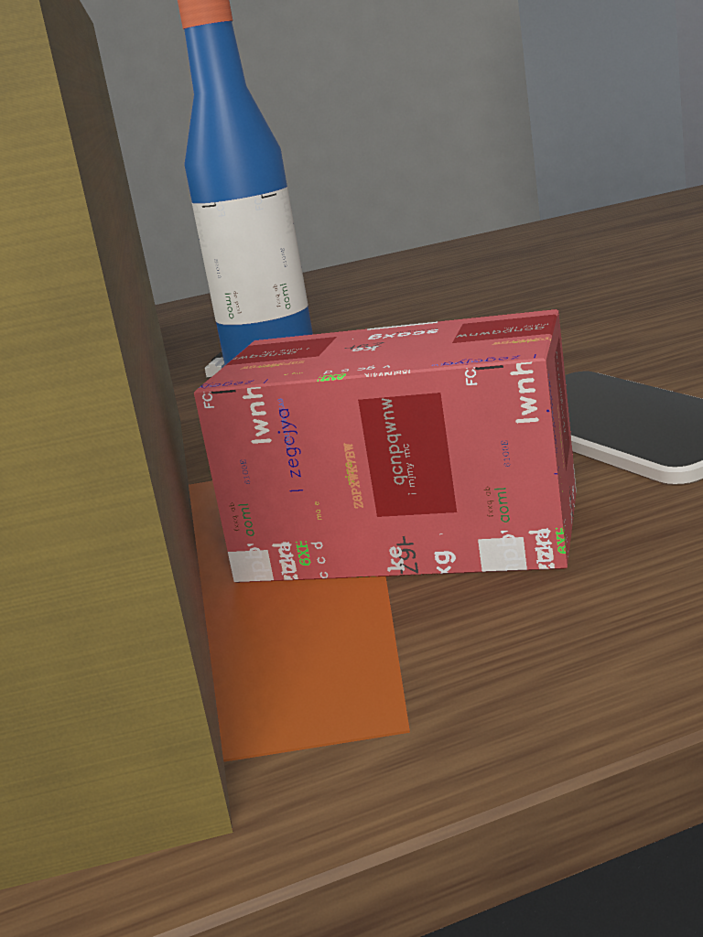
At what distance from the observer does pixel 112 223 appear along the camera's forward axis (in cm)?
33.0

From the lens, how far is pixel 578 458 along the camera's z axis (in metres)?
0.50

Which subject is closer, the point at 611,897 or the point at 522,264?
the point at 522,264

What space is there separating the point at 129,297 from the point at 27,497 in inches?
4.19

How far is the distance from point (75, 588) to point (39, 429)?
39mm

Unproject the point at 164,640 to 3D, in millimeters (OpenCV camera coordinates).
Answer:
(-45, 41, 268)

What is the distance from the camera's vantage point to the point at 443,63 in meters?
3.37

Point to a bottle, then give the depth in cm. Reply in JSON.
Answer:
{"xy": [239, 192], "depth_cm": 66.9}

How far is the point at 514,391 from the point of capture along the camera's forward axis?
14.86 inches

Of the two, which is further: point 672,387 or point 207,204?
point 207,204

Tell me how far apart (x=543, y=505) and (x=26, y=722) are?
0.19m

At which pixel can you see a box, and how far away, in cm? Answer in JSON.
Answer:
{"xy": [394, 451], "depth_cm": 39.5}

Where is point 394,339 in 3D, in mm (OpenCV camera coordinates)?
(16, -50, 431)

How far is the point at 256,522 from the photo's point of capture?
1.373 feet

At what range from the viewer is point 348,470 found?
402 mm

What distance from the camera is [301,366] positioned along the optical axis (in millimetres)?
413

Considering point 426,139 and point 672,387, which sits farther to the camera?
point 426,139

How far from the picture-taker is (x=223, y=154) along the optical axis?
66.3 cm

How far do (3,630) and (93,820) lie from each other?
2.20 inches
